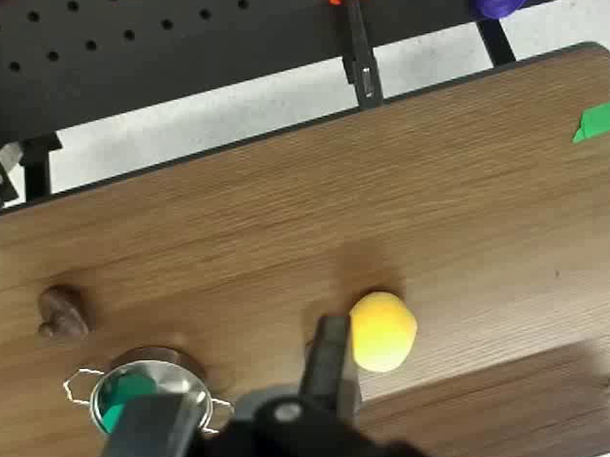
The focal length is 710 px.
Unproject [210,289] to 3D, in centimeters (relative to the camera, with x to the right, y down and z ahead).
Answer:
(-7.7, 5.2, 61.5)

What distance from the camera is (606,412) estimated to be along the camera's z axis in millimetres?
688

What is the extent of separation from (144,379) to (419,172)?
0.295 metres

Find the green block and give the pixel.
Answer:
(128, 388)

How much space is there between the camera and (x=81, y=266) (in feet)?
1.974

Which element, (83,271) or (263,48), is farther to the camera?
(83,271)

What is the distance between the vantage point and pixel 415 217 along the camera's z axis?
586 mm

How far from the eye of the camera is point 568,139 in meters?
0.555

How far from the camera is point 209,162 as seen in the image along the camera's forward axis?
56.5cm

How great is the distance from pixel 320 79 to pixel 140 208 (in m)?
0.730

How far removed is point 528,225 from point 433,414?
219 millimetres

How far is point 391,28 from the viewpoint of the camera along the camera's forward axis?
51.1 centimetres

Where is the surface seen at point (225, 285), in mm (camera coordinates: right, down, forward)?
(-64, 48, 612)

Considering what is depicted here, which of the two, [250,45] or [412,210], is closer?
[250,45]

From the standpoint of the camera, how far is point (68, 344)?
2.074 feet

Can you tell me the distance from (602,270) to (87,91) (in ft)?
1.451

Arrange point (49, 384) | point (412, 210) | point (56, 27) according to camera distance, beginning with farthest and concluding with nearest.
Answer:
1. point (49, 384)
2. point (412, 210)
3. point (56, 27)

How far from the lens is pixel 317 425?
0.111 m
